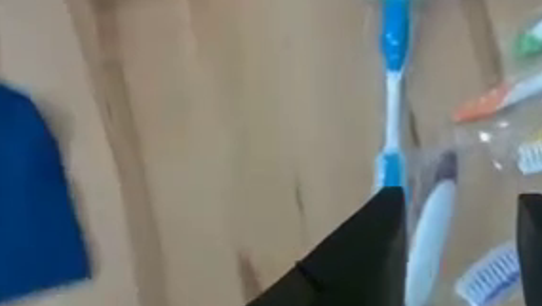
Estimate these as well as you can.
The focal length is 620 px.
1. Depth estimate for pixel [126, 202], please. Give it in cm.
28.8
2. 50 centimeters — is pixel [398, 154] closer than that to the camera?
yes
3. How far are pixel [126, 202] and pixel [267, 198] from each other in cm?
6.1
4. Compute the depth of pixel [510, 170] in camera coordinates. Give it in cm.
24.8
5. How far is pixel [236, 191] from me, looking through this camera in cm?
27.7
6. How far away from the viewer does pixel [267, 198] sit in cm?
27.4
